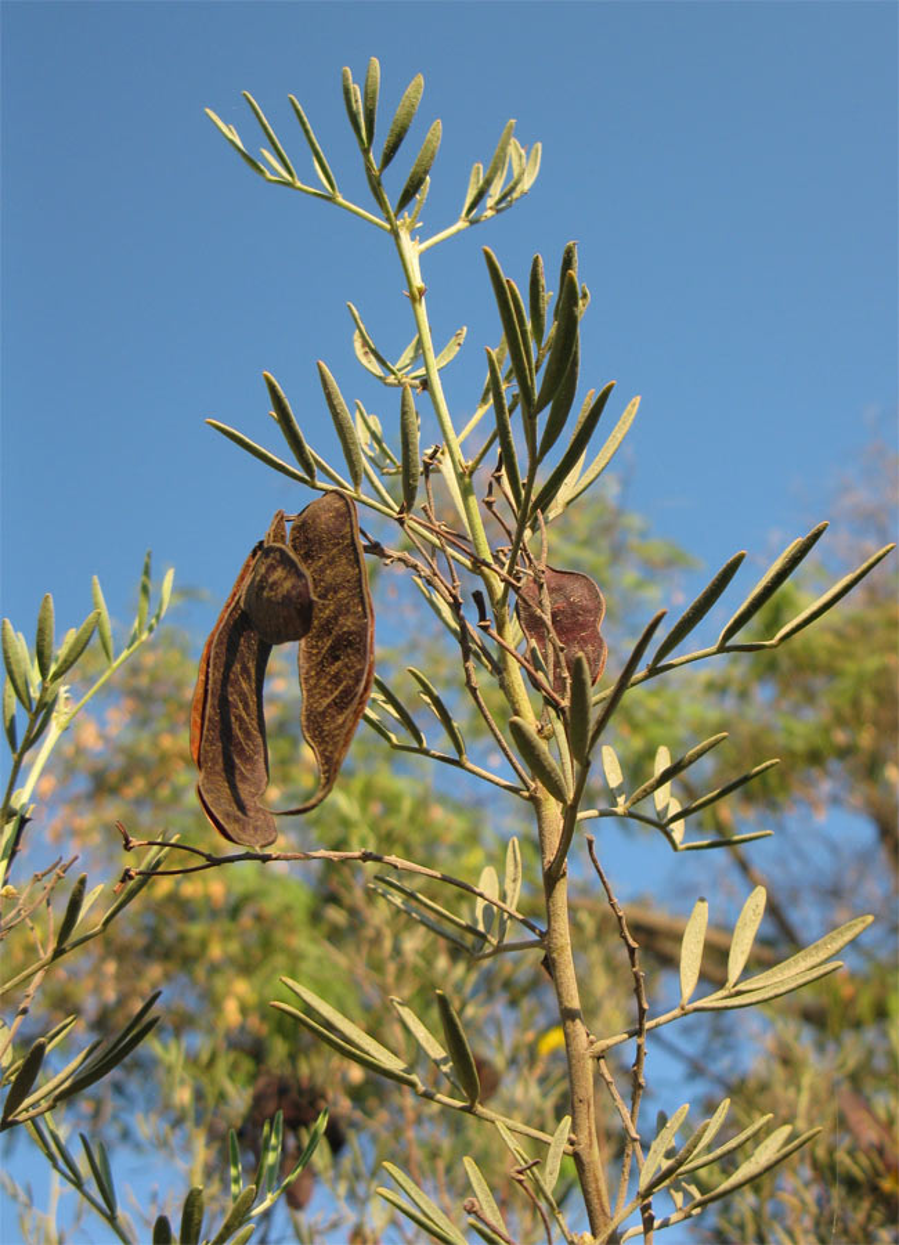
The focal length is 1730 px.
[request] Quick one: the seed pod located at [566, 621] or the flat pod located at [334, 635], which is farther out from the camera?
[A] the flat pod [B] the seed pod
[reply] B
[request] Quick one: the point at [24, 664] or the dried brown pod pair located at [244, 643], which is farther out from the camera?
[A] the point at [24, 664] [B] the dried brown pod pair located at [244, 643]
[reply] A
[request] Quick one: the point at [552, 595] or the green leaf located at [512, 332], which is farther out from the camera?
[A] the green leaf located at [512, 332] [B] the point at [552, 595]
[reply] B
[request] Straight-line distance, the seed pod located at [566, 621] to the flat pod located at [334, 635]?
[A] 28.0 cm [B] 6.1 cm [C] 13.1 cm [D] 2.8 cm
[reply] B
